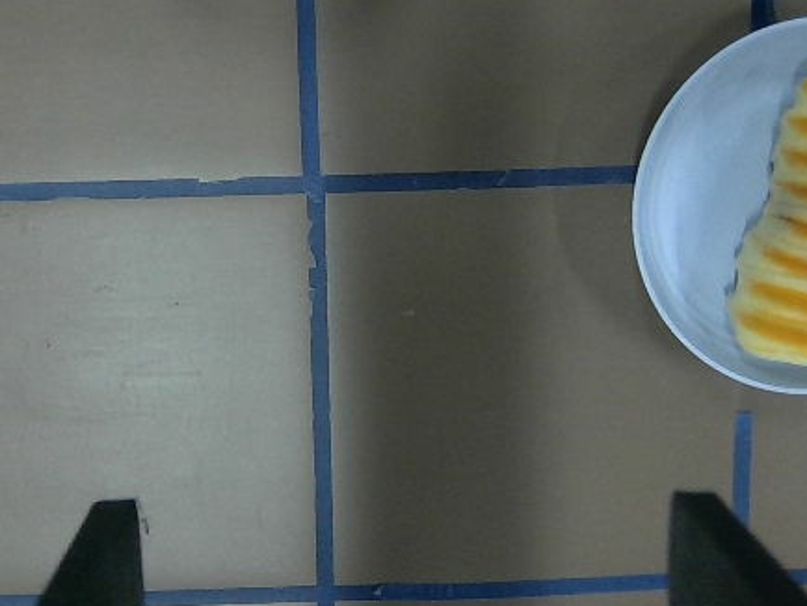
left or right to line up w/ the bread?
right
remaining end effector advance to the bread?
27.9 cm
